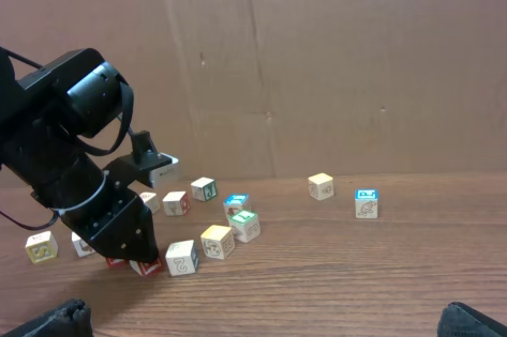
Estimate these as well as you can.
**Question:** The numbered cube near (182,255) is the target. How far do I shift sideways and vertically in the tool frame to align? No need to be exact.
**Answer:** left 11cm, then down 17cm

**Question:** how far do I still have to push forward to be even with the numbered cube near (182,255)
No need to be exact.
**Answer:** 27cm

